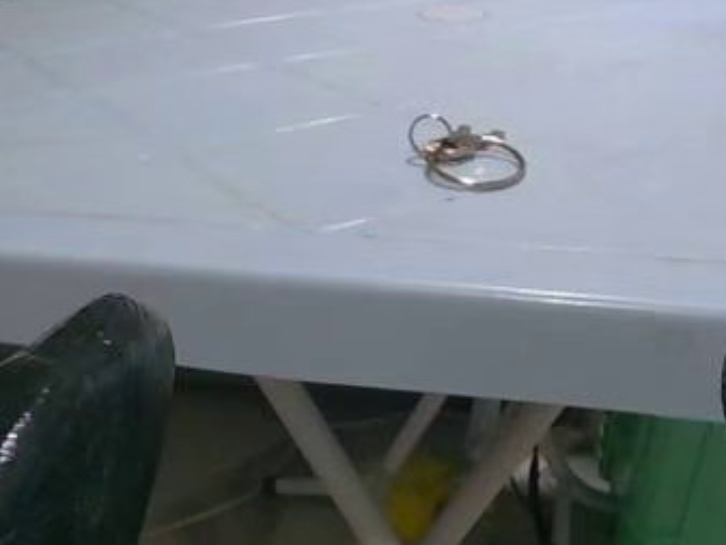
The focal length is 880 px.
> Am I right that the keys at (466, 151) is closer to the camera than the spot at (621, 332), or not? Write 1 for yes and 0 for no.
0
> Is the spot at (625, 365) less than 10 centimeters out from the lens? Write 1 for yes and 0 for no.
0
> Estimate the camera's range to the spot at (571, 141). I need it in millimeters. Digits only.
376
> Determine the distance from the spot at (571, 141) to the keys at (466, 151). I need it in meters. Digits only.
0.048
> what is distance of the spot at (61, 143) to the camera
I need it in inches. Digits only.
15.4
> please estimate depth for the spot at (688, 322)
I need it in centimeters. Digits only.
25.5
